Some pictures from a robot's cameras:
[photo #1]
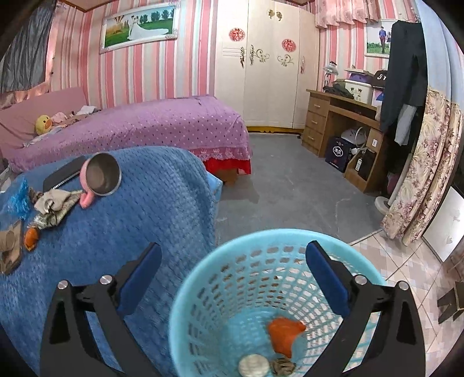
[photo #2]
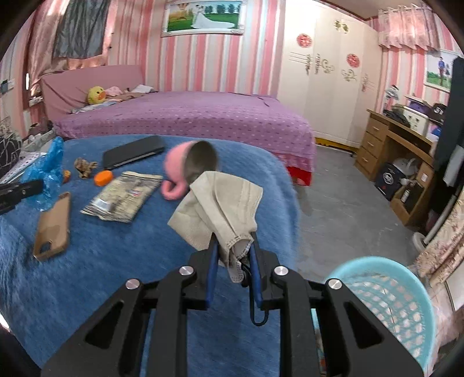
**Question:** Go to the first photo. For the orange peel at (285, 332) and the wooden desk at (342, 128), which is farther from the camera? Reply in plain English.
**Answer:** That's the wooden desk.

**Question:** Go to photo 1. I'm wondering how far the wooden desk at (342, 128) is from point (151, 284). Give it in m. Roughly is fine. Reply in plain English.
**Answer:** Straight line: 2.13 m.

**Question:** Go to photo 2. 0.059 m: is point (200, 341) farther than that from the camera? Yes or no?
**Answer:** yes

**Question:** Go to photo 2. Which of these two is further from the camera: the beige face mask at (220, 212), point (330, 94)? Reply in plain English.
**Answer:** Looks like point (330, 94).

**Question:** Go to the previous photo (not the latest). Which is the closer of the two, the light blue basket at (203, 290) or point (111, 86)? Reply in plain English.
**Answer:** The light blue basket at (203, 290) is closest.

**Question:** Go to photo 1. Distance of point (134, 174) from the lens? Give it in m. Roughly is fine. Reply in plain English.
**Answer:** It's about 0.31 m away.

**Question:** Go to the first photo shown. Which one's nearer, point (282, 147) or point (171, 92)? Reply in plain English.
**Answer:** Point (282, 147), it seems.

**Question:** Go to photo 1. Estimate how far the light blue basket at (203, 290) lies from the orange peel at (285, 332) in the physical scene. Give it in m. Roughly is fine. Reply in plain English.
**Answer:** They're about 0.21 m apart.

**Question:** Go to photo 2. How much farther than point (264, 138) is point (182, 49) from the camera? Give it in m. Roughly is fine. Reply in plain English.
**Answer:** by 1.18 m

